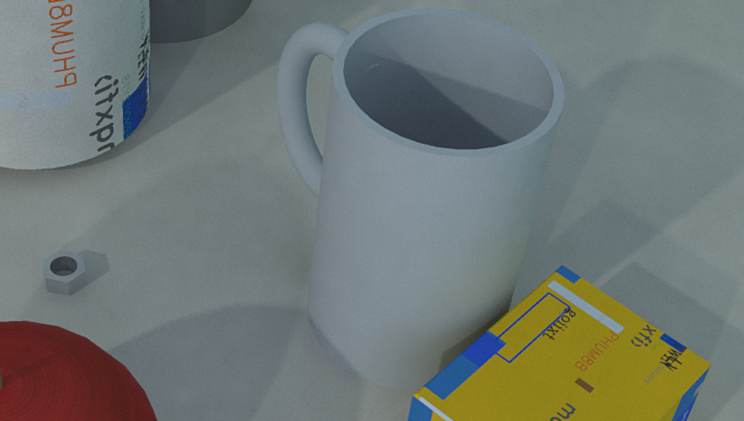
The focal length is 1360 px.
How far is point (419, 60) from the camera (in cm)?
41.3
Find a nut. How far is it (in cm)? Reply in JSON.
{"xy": [63, 264], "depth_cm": 44.5}
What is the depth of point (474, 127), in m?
0.428
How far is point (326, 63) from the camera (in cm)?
53.9
